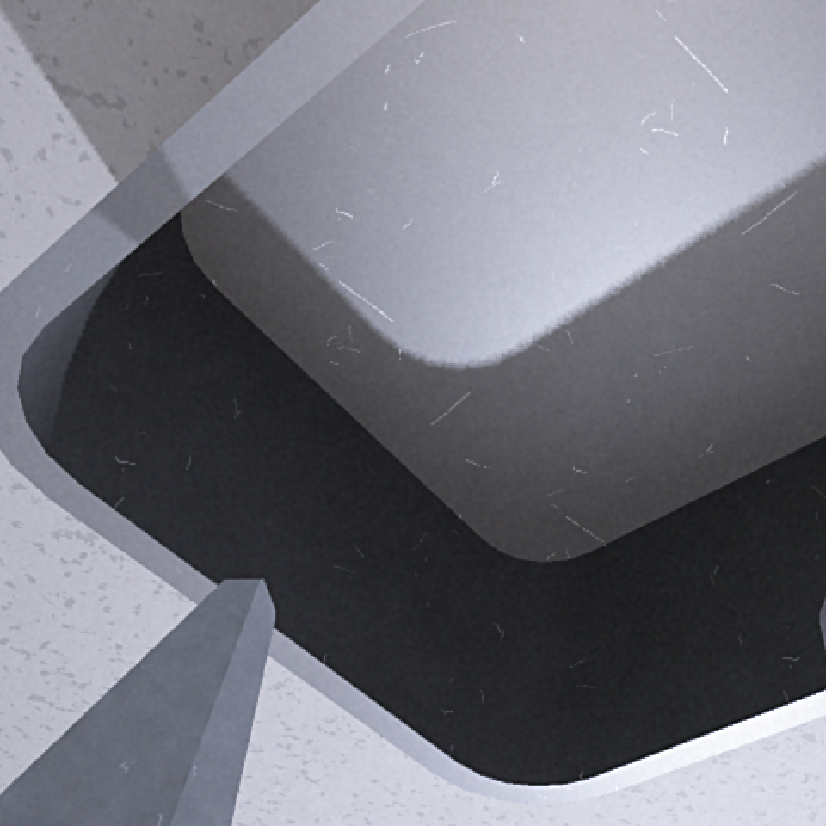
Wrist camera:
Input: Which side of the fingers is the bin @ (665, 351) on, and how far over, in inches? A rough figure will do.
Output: 1 in to the right
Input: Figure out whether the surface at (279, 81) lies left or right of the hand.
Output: left
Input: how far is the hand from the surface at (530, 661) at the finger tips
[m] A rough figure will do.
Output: 0.12 m
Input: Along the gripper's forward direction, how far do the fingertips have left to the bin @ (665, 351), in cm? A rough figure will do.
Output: 10 cm
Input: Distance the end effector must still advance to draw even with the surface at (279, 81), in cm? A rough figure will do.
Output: 4 cm
